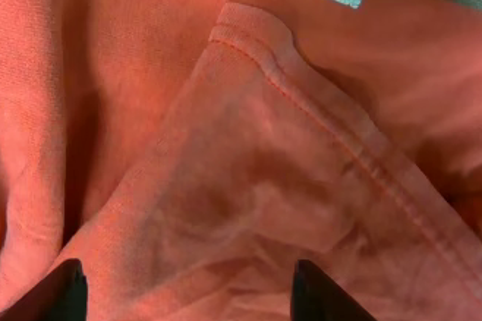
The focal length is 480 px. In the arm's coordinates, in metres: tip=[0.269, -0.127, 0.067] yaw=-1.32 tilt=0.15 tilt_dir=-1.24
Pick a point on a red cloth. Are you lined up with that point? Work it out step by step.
Red cloth: at (141, 97)
Where the gripper would land: (162, 147)
Gap right in the image ≈ -0.005 m
Gap up in the image ≈ 0.012 m
Image right, in the arm's axes = (cos(yaw), sin(yaw)) = (cos(-1.32), sin(-1.32)) = (0.248, -0.969)
Image up, in the arm's axes = (-sin(yaw), cos(yaw)) = (0.969, 0.248)
Move = gap right × image right + gap up × image up = -0.005 × (0.248, -0.969) + 0.012 × (0.969, 0.248) = (0.010, 0.008) m
Target = tip + move = (0.269, -0.127) + (0.010, 0.008) = (0.279, -0.119) m
Distance to move = √(0.010² + 0.008²) = 0.013 m
Lined up (within 0.02 m)? 0.013 < 0.02, so yes
